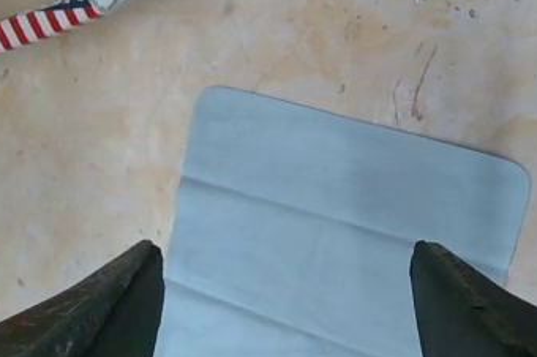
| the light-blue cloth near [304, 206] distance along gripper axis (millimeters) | 68 |
